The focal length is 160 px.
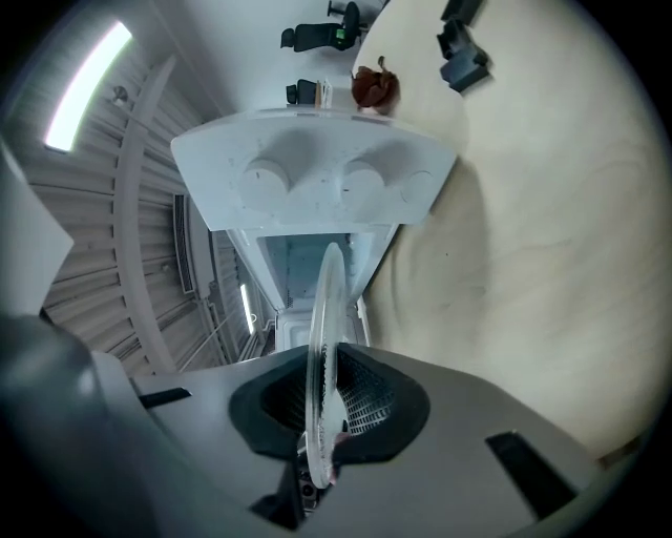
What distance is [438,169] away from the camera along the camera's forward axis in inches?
4.74

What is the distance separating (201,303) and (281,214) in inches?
124.92

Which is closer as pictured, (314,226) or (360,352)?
(360,352)

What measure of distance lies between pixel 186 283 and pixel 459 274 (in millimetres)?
2840

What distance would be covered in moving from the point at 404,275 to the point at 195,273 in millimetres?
2843

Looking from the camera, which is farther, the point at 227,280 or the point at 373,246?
the point at 227,280

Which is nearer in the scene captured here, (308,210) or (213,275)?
(308,210)

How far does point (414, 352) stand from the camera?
22.5 centimetres

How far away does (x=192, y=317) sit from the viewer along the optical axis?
213.9 cm

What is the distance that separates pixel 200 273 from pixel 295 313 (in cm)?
261.8

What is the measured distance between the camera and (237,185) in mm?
99

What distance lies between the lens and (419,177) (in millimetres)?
126

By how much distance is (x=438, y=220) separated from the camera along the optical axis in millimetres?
170

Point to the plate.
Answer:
[326, 305]

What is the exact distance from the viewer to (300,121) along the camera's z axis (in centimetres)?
8.1

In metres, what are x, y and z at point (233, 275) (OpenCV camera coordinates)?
(-2.568, 0.234, 3.677)

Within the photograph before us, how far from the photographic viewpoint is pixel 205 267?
225.0 centimetres

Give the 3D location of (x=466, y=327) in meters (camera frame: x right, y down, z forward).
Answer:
(0.142, 0.065, 0.134)
